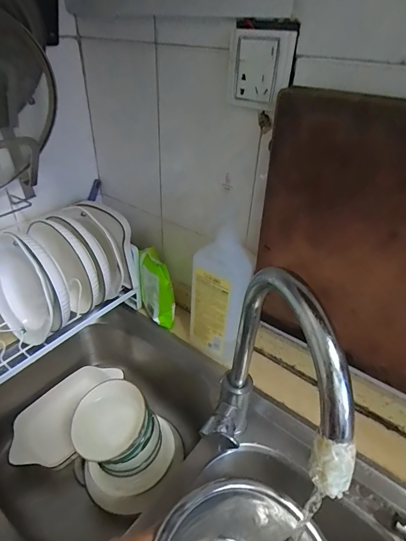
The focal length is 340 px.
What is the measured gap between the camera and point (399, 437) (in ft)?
1.762

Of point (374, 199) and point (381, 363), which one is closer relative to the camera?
point (374, 199)

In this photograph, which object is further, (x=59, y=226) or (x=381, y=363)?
(x=59, y=226)

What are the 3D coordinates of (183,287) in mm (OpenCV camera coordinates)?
(-41, 36, 725)

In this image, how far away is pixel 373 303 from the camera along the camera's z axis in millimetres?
425

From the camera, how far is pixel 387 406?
53.1 centimetres

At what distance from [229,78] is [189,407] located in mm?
675

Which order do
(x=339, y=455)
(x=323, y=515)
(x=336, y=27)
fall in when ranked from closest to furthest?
(x=339, y=455)
(x=336, y=27)
(x=323, y=515)

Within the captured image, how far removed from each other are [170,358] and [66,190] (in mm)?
431

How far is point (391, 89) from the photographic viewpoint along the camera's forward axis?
361 mm

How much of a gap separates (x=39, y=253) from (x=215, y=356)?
0.347m

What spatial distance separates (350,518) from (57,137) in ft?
2.495

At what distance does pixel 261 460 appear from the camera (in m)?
0.526

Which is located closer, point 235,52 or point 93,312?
point 235,52

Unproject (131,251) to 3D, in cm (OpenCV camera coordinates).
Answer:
(-13.7, -3.5, 65.0)

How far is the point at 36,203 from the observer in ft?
2.150

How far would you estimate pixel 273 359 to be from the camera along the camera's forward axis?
63.9 cm

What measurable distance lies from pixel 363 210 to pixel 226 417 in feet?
1.077

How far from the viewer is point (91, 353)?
0.770 m

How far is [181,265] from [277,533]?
1.540 feet

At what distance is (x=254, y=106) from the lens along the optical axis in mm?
460

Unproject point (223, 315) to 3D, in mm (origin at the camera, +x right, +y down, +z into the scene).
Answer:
(34, 77, 573)

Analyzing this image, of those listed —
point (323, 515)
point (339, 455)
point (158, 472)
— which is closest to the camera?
point (339, 455)
